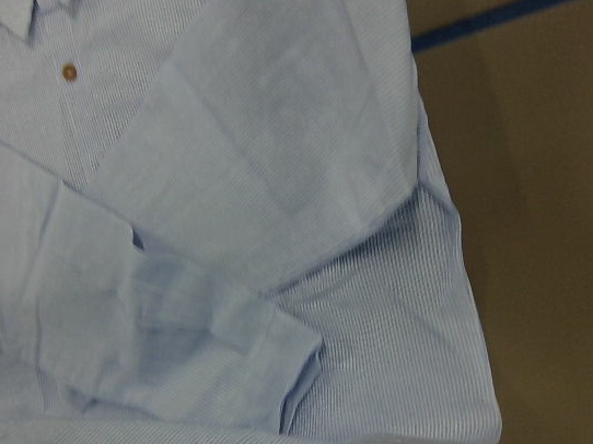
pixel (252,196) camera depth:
30 cm
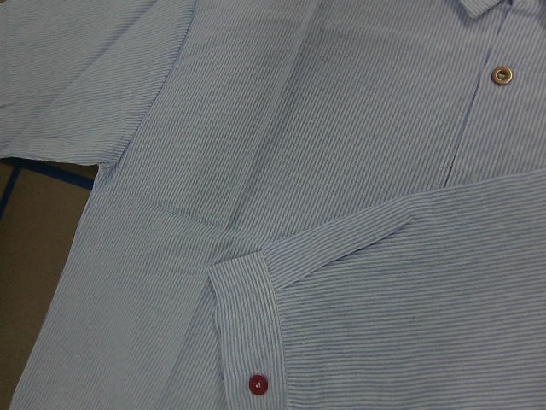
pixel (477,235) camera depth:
25 cm
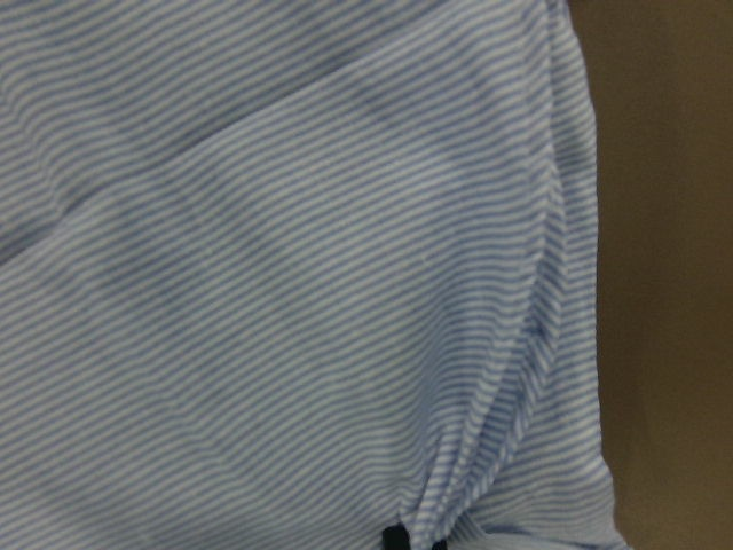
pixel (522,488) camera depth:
14 cm
